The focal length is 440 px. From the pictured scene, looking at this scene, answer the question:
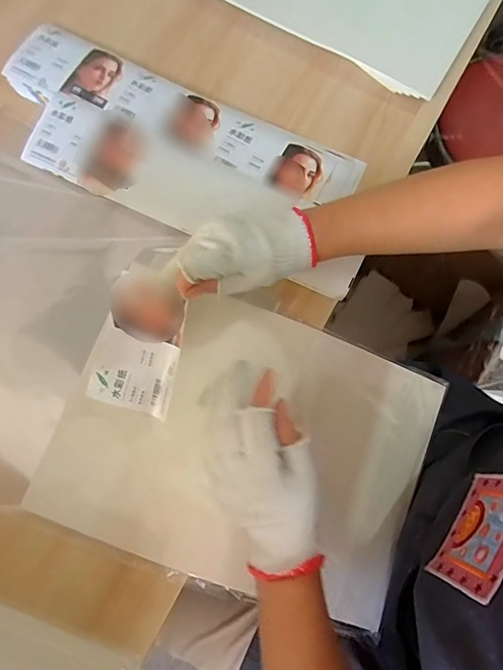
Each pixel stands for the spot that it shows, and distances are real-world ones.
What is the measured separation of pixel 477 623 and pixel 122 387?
1.089ft

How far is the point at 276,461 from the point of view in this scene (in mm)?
328

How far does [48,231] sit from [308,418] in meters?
0.349

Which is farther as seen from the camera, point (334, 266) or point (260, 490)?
point (334, 266)

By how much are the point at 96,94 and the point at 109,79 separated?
2.4 cm

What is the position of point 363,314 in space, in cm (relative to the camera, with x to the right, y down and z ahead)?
(31.1, -5.6, 123.2)

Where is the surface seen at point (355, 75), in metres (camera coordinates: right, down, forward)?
(0.125, -0.313, 0.536)

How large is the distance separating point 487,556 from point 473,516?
4.3 cm

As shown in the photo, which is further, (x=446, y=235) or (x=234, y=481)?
(x=446, y=235)

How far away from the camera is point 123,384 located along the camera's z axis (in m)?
0.435

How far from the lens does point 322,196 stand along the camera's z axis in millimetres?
499

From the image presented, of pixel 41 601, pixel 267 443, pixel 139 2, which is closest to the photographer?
pixel 267 443

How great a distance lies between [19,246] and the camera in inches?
19.29

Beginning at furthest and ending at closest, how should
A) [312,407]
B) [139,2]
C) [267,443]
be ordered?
1. [139,2]
2. [312,407]
3. [267,443]

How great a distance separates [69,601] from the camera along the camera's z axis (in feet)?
1.231

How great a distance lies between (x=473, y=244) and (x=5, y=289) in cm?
47.3

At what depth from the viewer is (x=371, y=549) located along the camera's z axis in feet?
1.495

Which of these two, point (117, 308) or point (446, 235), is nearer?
point (446, 235)

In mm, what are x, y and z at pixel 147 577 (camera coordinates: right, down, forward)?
(-96, 222, 408)

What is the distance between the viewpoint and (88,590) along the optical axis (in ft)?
1.266

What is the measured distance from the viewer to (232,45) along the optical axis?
557 mm

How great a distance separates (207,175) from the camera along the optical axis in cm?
49.2

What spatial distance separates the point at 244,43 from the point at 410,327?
0.883 metres
